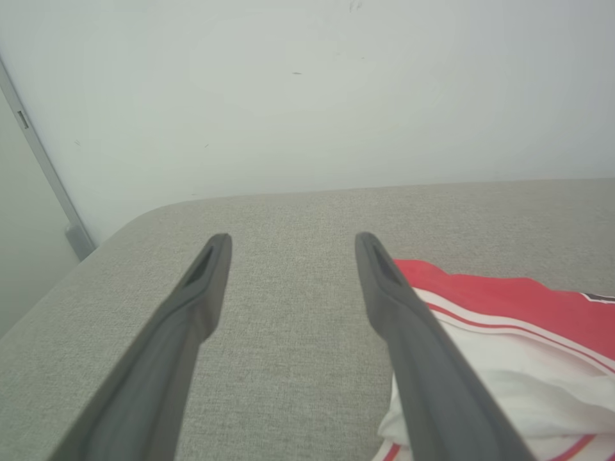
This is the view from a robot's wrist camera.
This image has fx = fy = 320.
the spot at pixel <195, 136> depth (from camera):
65.3 cm
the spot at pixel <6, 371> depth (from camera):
26.9 cm
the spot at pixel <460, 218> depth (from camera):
36.4 cm
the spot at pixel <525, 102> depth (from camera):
53.7 cm
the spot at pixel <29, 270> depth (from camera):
70.3 cm
